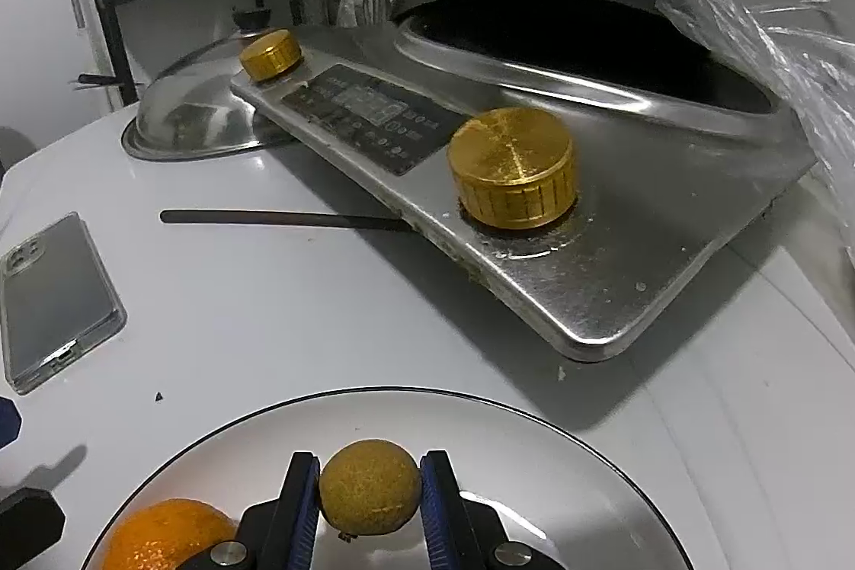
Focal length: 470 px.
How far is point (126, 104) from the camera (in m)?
0.712
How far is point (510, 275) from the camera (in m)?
0.129
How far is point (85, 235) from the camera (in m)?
0.279
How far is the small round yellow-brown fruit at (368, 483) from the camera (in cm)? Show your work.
Physical size ≈ 2.4 cm
Endpoints: (361, 440), (378, 536)
Apparent size = sqrt((378 - 361)^2 + (536 - 440)^2) = 97 px
Depth = focal length * physical size / apparent size = 470 * 2.4 / 97 = 11.6 cm
